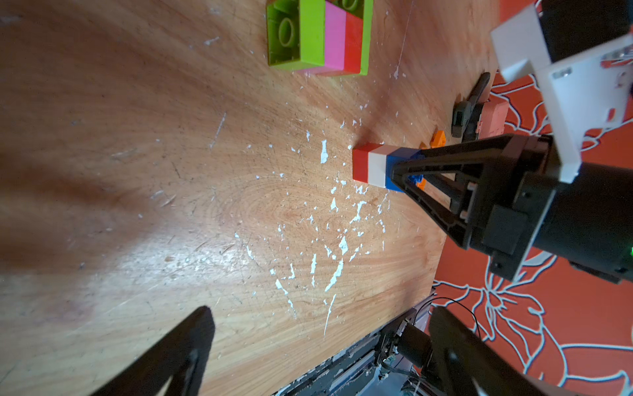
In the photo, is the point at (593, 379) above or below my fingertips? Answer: Below.
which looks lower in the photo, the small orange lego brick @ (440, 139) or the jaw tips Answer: The jaw tips.
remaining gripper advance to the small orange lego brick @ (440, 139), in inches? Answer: Approximately 12.6 inches.
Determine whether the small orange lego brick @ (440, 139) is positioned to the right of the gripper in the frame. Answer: Yes.
